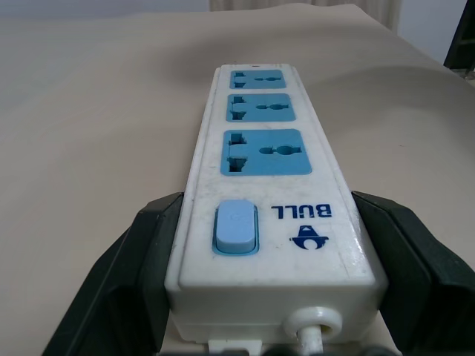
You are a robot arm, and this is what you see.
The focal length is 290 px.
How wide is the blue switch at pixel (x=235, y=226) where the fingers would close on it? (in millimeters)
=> That'd be about 12 millimeters.
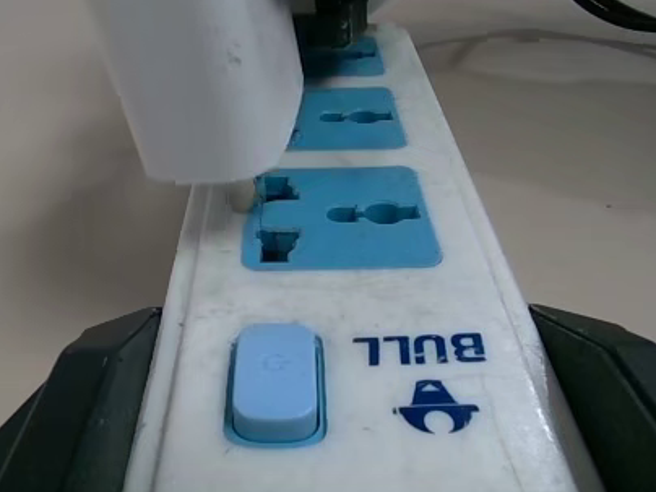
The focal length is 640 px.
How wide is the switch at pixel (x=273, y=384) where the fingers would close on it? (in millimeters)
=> That'd be about 12 millimeters.
